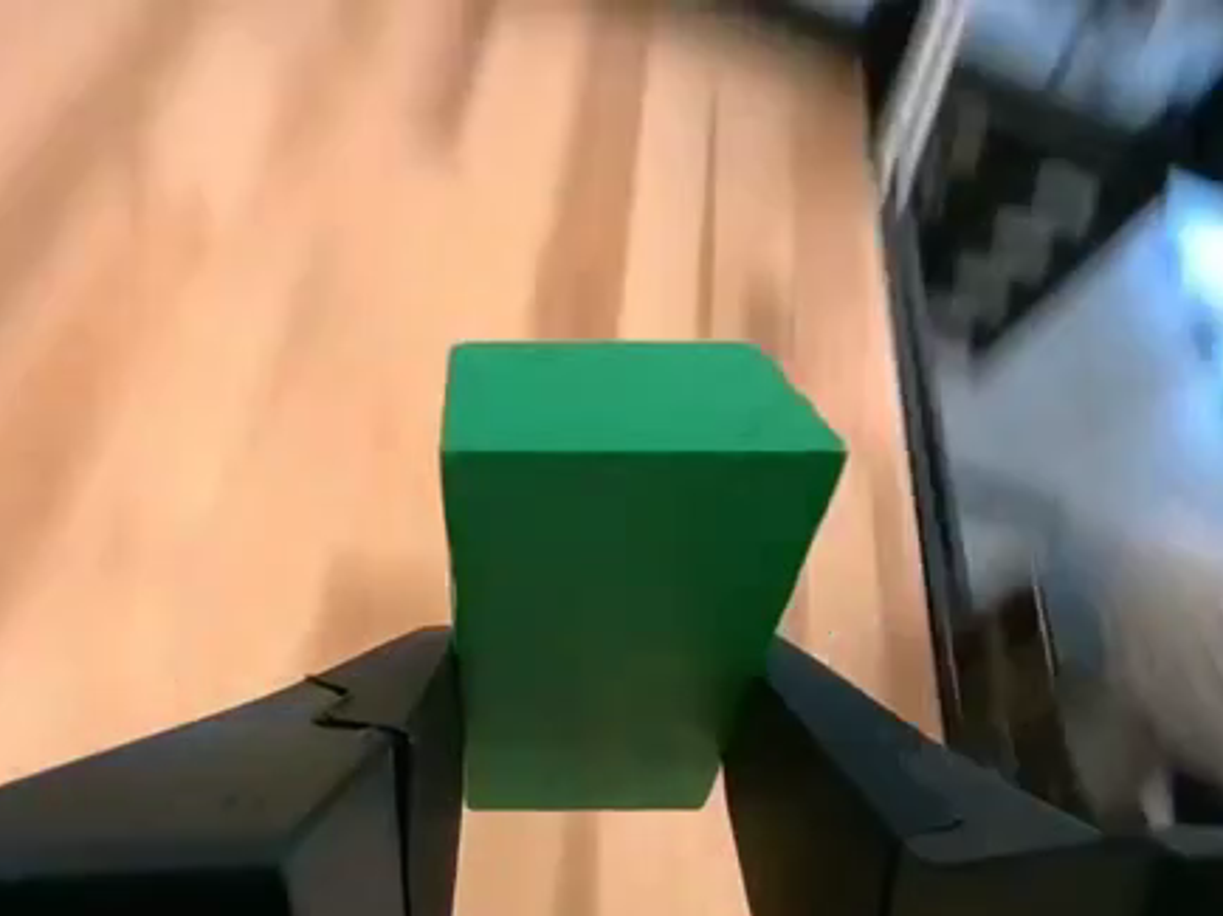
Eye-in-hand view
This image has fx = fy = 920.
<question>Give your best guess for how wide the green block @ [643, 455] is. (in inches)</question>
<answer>1.3 in</answer>
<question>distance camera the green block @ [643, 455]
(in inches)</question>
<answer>3.0 in</answer>
